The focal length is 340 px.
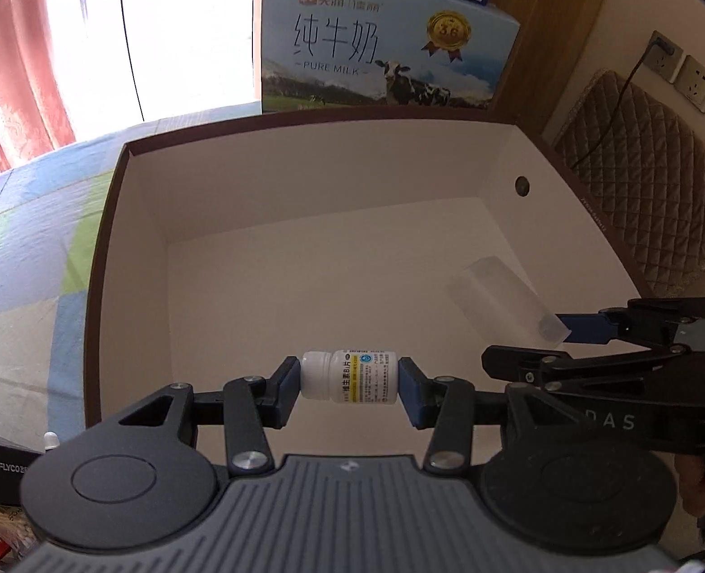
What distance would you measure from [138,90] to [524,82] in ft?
4.812

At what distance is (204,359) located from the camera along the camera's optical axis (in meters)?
0.230

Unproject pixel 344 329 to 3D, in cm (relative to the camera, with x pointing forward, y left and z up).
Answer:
(26.0, 0.6, -3.3)

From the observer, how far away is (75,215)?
0.281 meters

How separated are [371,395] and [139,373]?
5.16 inches

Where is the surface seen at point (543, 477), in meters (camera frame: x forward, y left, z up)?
(0.049, -0.037, -0.037)

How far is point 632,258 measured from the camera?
0.189 m

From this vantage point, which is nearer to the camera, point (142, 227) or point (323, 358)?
point (323, 358)

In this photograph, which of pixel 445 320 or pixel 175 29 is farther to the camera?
pixel 175 29

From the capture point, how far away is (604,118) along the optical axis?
45.3cm

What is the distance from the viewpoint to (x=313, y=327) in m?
0.257

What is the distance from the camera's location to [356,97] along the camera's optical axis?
0.348 m

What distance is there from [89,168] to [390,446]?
0.470m

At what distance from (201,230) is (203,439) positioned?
17.8cm

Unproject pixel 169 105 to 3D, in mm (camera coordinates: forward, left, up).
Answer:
(1211, 840, 830)

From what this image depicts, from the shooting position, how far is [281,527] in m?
0.043

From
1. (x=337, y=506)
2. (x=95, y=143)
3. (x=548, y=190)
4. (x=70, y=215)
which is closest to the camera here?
(x=337, y=506)

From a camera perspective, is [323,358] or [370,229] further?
[370,229]

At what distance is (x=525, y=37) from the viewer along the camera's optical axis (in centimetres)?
43.2

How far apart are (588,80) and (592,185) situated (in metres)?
0.250

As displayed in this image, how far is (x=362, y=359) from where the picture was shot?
144 mm

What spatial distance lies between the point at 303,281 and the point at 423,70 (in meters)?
0.263

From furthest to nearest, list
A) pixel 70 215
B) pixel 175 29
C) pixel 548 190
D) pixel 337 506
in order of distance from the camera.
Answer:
pixel 175 29
pixel 70 215
pixel 548 190
pixel 337 506
